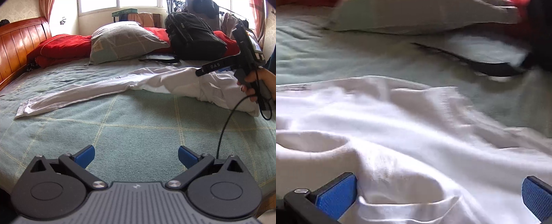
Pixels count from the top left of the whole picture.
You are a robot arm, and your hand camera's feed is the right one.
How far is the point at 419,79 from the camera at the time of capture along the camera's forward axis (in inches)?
15.86

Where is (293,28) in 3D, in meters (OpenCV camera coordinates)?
(-0.331, -0.224, 0.617)

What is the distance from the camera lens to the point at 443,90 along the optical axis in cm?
36.9

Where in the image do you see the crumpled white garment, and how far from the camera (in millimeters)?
[415, 128], 303 millimeters

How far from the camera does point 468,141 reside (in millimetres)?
288

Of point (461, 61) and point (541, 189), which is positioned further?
point (461, 61)

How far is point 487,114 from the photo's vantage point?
32.8 centimetres

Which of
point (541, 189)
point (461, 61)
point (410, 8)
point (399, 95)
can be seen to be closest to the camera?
point (541, 189)

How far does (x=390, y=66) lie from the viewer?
440 mm

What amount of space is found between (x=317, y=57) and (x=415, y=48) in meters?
0.195

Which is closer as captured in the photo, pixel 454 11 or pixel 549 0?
pixel 549 0

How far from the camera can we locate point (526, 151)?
0.267 meters

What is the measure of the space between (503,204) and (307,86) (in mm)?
330

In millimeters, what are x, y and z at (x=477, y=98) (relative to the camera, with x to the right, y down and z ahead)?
(90, -20, 359)

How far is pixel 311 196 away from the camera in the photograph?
0.095m

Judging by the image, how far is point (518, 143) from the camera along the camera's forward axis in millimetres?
282

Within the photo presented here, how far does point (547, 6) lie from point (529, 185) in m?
0.372

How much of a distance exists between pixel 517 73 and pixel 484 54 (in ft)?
0.264
